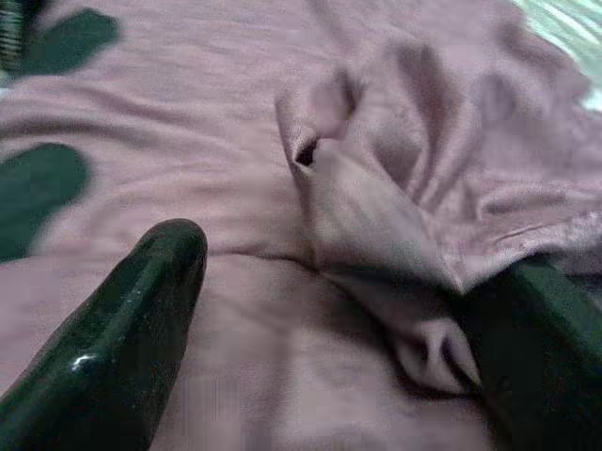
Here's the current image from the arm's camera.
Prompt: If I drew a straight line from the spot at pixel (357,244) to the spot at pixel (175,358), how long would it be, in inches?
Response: around 1.8 inches

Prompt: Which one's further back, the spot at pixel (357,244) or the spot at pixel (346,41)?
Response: the spot at pixel (346,41)

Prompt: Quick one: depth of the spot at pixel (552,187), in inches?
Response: around 3.5 inches

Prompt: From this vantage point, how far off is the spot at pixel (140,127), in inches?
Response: around 7.2 inches

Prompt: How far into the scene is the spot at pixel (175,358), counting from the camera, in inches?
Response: around 3.1 inches

